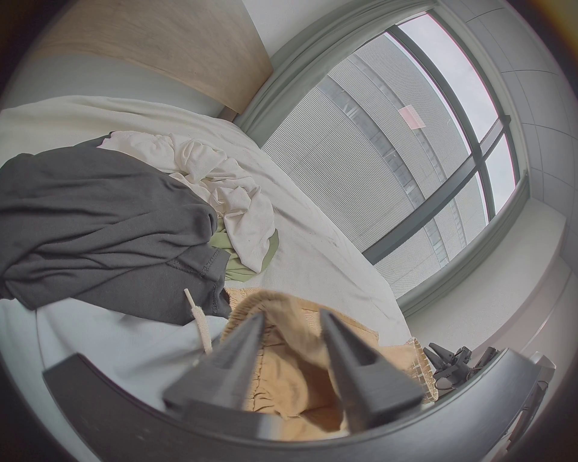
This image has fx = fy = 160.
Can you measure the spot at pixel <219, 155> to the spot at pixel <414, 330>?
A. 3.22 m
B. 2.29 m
B

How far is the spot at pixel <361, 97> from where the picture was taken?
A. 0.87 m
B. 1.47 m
A

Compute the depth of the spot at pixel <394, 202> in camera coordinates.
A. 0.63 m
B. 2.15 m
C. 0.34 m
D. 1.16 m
D

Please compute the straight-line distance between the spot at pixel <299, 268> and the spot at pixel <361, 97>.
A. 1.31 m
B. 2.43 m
A

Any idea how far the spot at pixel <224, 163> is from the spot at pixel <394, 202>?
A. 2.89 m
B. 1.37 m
B

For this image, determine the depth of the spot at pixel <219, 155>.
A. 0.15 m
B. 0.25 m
B

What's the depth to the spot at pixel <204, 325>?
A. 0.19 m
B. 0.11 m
B

